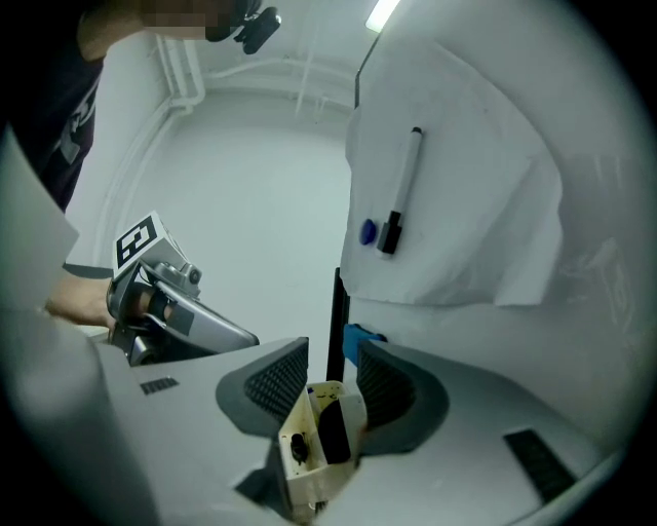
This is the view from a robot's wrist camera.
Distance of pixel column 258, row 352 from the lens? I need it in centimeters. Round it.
6 cm.
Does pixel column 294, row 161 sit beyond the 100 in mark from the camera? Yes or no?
No.
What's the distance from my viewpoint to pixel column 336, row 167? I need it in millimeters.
1627 mm.
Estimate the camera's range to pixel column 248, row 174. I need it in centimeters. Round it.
133 cm.
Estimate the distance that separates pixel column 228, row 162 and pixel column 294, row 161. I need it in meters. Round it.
0.70 m.
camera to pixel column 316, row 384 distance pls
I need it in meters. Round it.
0.18 m.
